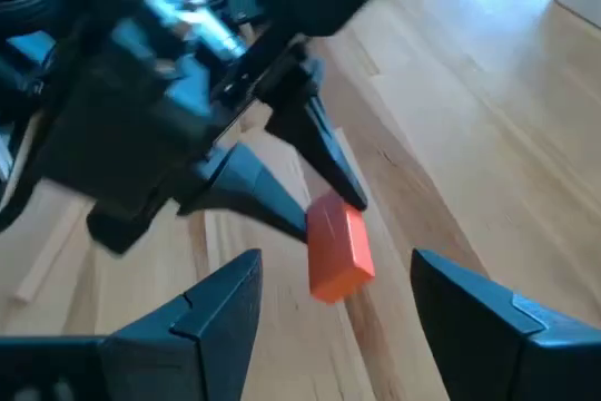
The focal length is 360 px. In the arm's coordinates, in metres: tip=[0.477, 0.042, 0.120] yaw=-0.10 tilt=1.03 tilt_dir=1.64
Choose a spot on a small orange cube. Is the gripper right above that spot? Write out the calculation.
Small orange cube: pixel (337, 238)
Where the gripper would land: (385, 361)
Error right in the picture ≈ -0.007 m
Error up in the picture ≈ 0.028 m
Picture right, in the arm's axes = (cos(yaw), sin(yaw)) = (cos(-0.10), sin(-0.10)) = (0.995, -0.100)
Picture up, in the arm's axes = (-sin(yaw), cos(yaw)) = (0.100, 0.995)
Move = error right · picture right + error up · picture up = -0.007 · (0.995, -0.100) + 0.028 · (0.100, 0.995) = (-0.004, 0.029) m
Goal = tip + move = (0.477, 0.042) + (-0.004, 0.029) = (0.473, 0.071) m
Length of the move = √((-0.004)² + 0.029²) = 0.029 m
Lined up (within 0.02 m)? 0.029 ≥ 0.02, so no
